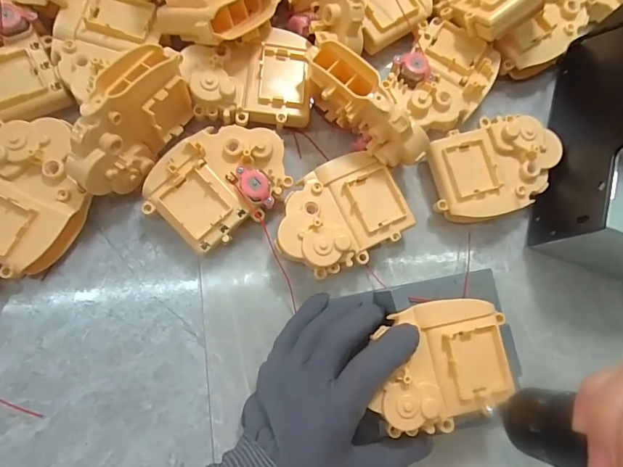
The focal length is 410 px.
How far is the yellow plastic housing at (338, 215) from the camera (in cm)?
29.7
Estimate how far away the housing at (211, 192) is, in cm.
28.9
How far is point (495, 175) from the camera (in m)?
0.30
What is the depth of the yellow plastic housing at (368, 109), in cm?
28.4
